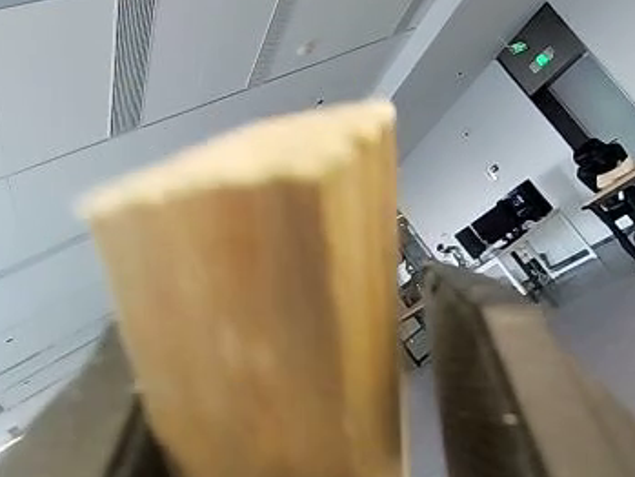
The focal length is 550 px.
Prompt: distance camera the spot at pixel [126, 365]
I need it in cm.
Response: 7.5 cm

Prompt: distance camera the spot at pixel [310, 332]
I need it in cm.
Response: 6.1 cm

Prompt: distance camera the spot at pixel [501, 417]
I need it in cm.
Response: 6.5 cm

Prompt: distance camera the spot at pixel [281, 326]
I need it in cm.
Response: 6.1 cm

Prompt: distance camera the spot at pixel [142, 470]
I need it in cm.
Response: 6.4 cm

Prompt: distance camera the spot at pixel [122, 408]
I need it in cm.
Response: 6.8 cm

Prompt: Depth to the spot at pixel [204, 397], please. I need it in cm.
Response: 6.5 cm

